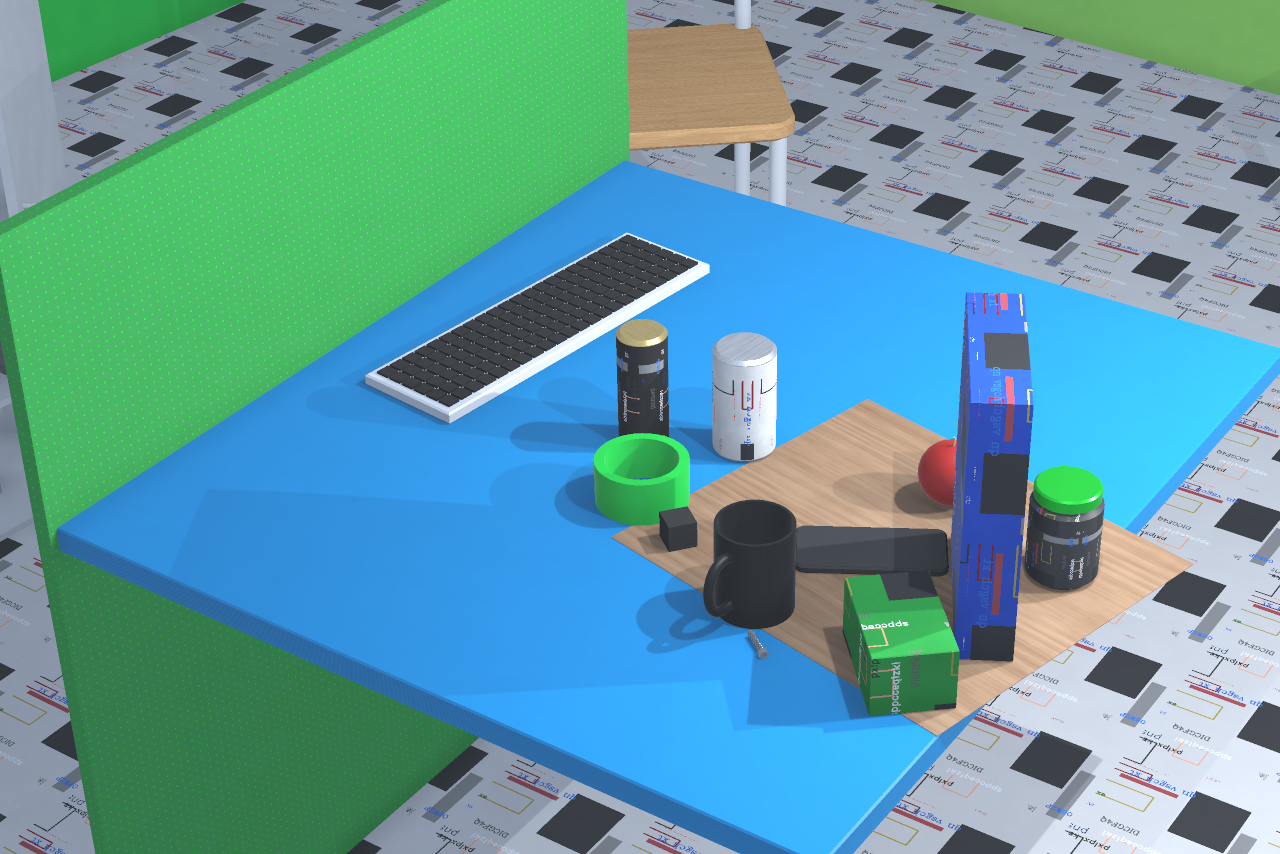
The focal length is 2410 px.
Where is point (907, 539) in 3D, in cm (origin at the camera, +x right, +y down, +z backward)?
(26.2, 11.0, -236.0)

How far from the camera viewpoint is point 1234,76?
16.280ft

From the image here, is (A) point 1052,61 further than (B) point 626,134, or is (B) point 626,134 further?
(A) point 1052,61

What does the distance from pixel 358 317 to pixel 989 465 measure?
2.976 ft

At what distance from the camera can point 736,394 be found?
96.48 inches

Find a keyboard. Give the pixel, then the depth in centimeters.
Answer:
(535, 327), 271.1 centimeters

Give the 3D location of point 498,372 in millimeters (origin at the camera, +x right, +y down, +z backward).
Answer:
(-154, -59, -2629)

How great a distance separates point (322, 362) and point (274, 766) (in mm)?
509

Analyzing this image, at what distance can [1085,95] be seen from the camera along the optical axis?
4.932 m

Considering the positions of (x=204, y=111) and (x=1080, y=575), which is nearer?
(x=1080, y=575)

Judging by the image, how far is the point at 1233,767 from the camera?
123.99 inches

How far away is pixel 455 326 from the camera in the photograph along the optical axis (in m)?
2.722

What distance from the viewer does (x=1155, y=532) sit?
3606 mm

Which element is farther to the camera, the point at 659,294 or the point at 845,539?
the point at 659,294

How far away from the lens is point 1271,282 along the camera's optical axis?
4.251 metres

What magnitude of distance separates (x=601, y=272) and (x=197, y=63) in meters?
2.575

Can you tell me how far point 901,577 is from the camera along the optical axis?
2210 mm

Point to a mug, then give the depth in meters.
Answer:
(752,565), 2.216 meters

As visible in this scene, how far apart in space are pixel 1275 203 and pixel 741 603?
2.583m
